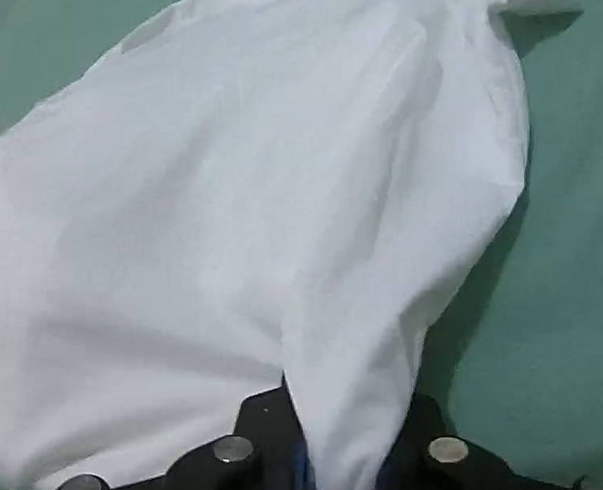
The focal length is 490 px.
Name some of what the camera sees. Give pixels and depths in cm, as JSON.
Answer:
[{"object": "white garment", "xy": [198, 198], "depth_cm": 16.0}]

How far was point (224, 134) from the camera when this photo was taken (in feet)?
0.558

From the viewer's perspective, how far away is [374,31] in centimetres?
16.3

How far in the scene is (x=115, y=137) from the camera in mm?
187

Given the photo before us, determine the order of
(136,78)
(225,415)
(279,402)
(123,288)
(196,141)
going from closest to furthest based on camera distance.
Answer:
(279,402), (225,415), (123,288), (196,141), (136,78)

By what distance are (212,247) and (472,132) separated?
84 mm

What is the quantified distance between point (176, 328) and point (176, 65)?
0.127 m

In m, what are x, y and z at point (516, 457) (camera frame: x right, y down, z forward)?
(0.050, 0.051, 0.101)

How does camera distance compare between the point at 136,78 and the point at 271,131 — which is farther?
the point at 136,78

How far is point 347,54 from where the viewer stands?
0.164 metres

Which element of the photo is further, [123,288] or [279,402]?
[123,288]

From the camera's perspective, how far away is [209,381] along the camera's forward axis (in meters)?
0.133

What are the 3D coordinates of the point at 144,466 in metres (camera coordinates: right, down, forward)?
(-0.046, 0.064, 0.128)

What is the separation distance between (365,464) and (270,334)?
0.163 feet

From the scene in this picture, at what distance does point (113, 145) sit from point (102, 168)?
0.012 metres

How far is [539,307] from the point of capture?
11.5 centimetres

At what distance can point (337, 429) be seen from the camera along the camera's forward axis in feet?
0.296

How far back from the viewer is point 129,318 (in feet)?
0.467
